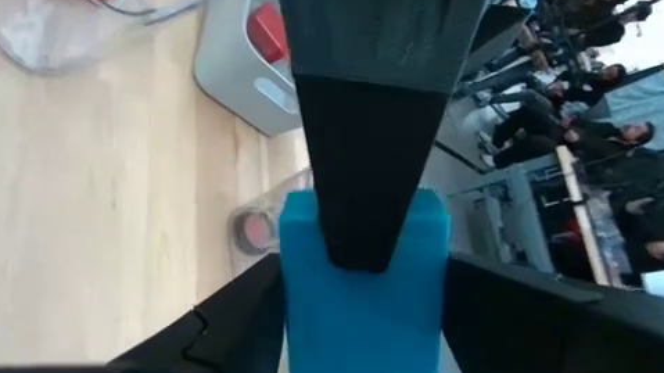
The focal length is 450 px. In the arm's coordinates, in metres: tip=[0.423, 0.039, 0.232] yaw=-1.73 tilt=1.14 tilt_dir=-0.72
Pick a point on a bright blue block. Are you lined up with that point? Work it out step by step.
Bright blue block: pixel (362, 315)
Where the gripper would land if it went straight down: (4, 371)
Gap right in the image ≈ -0.007 m, after correcting for the viewing angle (in raw pixels, the point is right of the landing spot)
Gap up in the image ≈ -0.012 m, after correcting for the viewing angle (in raw pixels, the point is above the landing spot)
Image right, in the arm's axes = (cos(yaw), sin(yaw)) = (cos(-1.73), sin(-1.73)) = (-0.159, -0.987)
Image up, in the arm's axes = (-sin(yaw), cos(yaw)) = (0.987, -0.159)
Move = gap right × image right + gap up × image up = -0.007 × (-0.159, -0.987) + (-0.012) × (0.987, -0.159) = (-0.011, 0.009) m
Target = tip + move = (0.423, 0.039) + (-0.011, 0.009) = (0.412, 0.048) m
Length of the move = √((-0.011)² + 0.009²) = 0.014 m
Lined up (within 0.02 m)? 0.014 < 0.02, so yes
